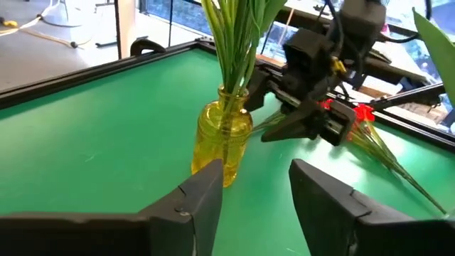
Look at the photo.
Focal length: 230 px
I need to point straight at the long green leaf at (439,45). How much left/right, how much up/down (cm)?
right: 13.6 cm, then up: 5.6 cm
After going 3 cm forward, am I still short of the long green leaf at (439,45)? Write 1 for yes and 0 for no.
1
